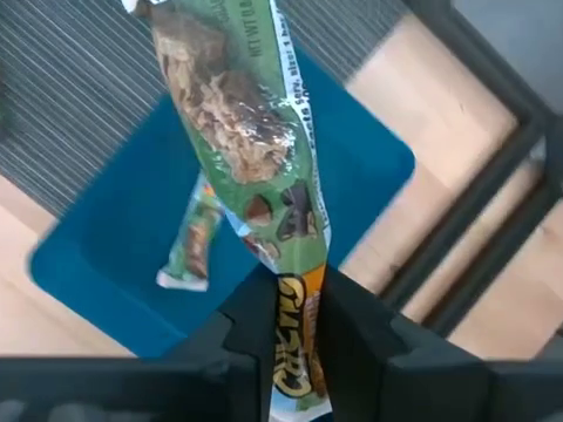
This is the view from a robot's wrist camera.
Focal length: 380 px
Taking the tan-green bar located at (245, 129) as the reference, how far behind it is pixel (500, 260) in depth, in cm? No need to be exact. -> About 29 centimeters.
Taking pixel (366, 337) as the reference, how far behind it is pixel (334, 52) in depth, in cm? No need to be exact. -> About 28 centimeters.
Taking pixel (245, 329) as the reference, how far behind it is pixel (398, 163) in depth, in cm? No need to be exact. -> About 28 centimeters.
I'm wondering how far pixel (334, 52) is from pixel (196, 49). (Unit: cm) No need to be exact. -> About 30 centimeters.
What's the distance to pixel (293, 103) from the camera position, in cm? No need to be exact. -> About 8 centimeters.
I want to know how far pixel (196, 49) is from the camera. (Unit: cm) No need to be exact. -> About 8 centimeters.
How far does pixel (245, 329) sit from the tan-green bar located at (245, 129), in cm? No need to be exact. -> About 4 centimeters.
